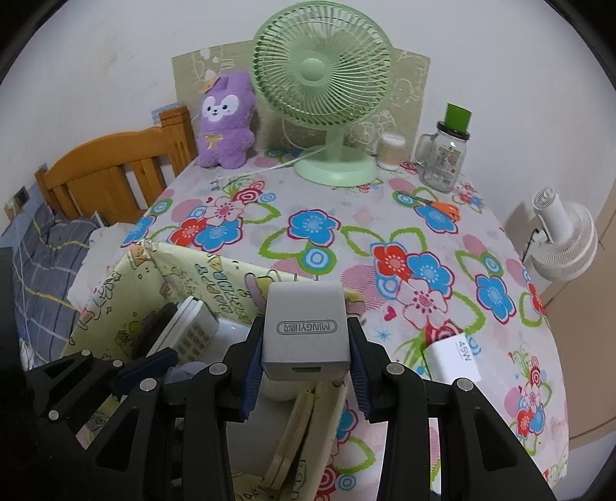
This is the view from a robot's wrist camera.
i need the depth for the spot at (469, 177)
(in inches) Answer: 20.4 inches
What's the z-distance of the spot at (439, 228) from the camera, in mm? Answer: 340 millimeters
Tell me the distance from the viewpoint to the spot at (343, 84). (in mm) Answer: 246 millimeters
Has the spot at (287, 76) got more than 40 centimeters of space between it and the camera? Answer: No
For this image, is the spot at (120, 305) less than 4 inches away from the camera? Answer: No
